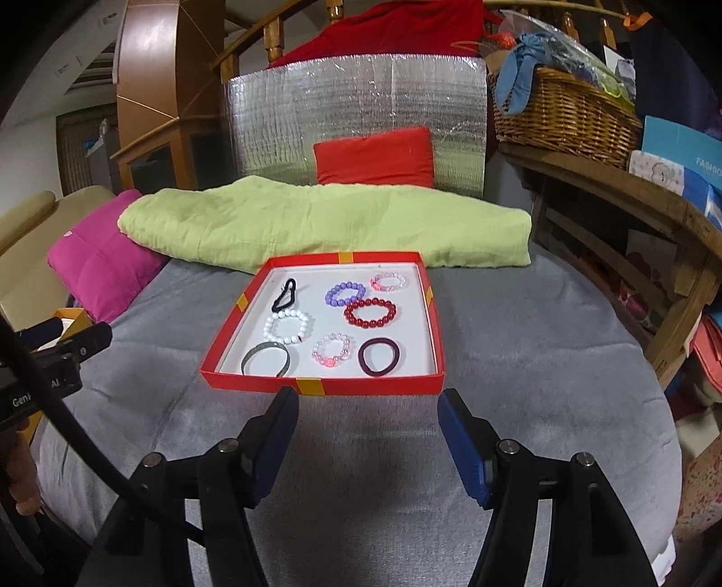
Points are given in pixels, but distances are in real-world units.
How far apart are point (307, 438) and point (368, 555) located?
0.120 meters

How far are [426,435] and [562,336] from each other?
25.0 cm

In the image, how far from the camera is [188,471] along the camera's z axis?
63mm

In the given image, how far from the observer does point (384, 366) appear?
0.293 m

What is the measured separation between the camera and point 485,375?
283 millimetres

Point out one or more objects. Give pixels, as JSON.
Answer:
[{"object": "blue box", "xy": [686, 154]}, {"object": "wicker basket", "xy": [564, 118]}]

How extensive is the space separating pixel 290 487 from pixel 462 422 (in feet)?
0.585

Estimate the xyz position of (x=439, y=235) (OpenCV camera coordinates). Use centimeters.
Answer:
(12.7, -14.3, 45.2)

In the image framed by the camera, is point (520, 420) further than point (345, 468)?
Yes

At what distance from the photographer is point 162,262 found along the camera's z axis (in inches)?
20.92

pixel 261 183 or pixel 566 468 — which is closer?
pixel 566 468

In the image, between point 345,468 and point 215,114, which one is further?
point 215,114

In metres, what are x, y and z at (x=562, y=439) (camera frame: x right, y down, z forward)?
(0.194, 0.120, 0.204)

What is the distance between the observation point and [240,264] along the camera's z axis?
480 mm

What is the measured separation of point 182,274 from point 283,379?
17.39 inches

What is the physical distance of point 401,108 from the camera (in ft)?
2.496

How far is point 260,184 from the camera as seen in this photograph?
0.693 meters

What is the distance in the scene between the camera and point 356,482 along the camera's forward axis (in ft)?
0.653
